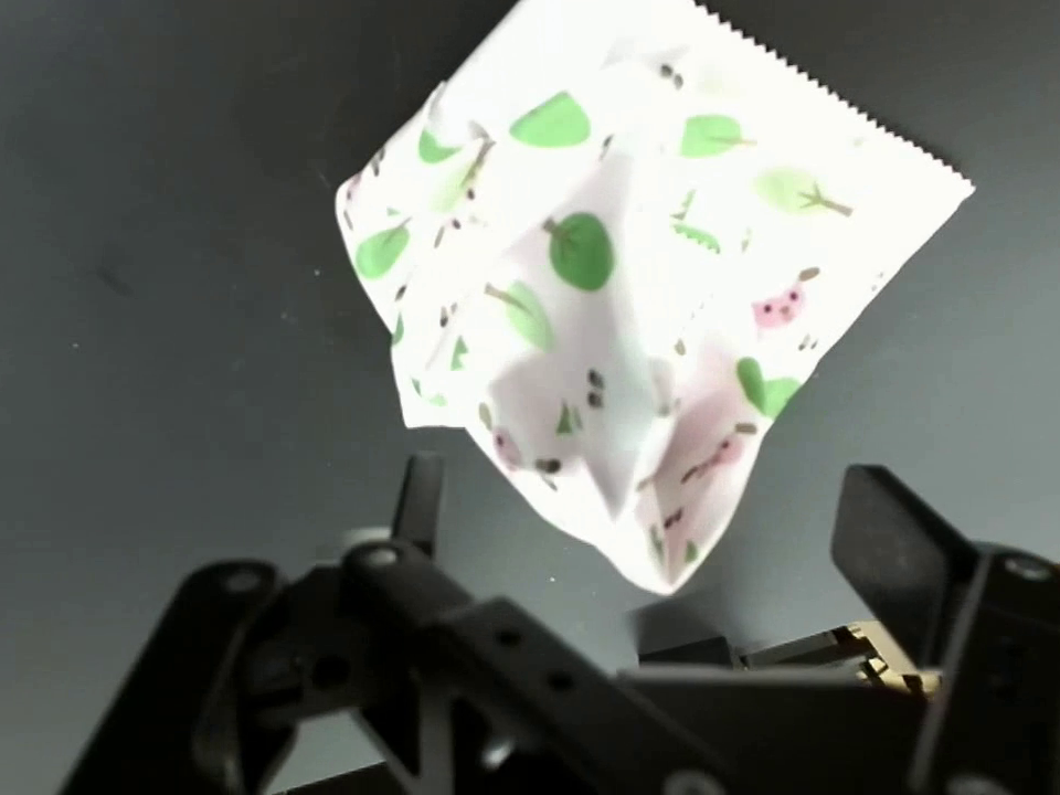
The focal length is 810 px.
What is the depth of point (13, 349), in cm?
23.2
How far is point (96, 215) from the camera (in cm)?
20.0
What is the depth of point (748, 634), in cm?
39.6
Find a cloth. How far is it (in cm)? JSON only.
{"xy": [632, 222], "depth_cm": 14.2}
